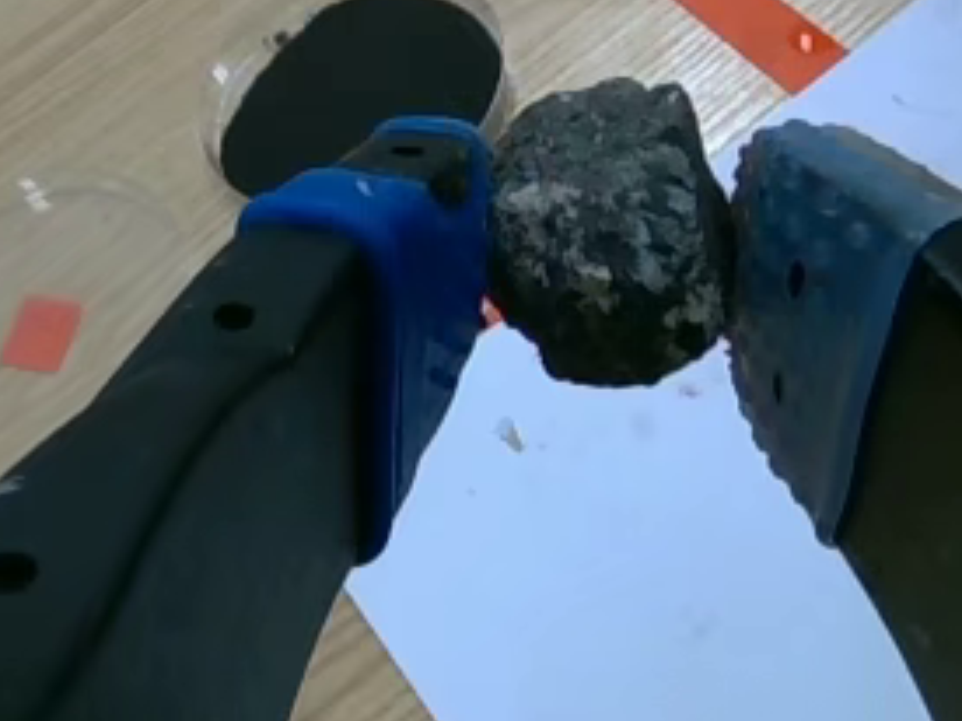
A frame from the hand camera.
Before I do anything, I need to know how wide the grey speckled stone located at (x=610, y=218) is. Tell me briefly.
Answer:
Close to 2.4 cm.
